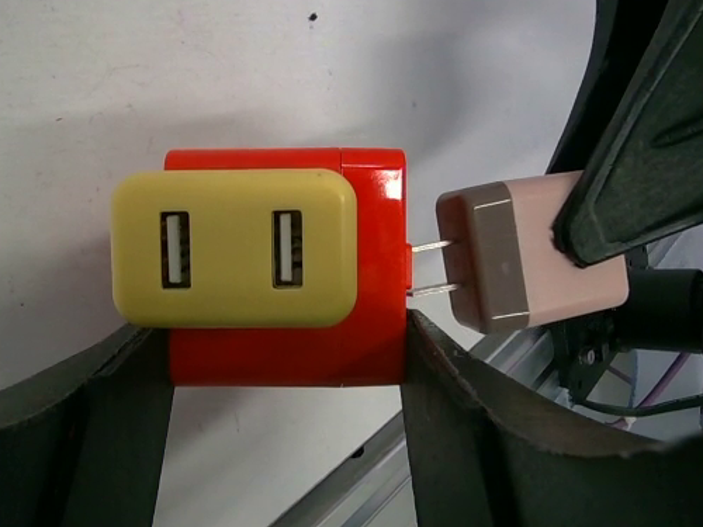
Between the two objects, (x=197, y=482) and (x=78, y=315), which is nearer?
(x=78, y=315)

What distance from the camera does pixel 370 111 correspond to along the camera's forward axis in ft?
0.832

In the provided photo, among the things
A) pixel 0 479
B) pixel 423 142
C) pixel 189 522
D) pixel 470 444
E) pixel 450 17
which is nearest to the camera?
pixel 0 479

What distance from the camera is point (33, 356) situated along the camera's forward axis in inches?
5.73

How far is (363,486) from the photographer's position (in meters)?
0.244

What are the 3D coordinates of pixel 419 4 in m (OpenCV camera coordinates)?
(0.035, -0.134, 0.285)

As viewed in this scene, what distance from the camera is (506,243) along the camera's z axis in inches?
5.89

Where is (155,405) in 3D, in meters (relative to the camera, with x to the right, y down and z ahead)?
(-0.044, 0.032, 0.121)

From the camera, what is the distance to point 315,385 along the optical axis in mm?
134

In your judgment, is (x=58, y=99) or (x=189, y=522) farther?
(x=189, y=522)

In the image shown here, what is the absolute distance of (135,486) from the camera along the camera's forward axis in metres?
0.108

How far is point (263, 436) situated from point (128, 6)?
6.11 inches

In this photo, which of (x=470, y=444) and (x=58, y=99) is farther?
(x=58, y=99)

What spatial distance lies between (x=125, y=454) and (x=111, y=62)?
120 millimetres

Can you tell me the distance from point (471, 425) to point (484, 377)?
0.015 meters

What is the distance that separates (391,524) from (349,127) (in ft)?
0.598

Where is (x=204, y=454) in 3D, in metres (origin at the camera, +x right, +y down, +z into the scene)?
(-0.050, 0.065, 0.186)

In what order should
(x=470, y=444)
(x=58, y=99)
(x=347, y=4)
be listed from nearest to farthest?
(x=470, y=444) → (x=58, y=99) → (x=347, y=4)

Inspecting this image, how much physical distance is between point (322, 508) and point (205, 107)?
16.4 centimetres

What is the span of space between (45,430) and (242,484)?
0.138 metres

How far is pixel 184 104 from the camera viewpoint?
18.2cm

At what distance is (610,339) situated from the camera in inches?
17.13

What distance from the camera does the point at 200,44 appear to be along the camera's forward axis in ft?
0.611
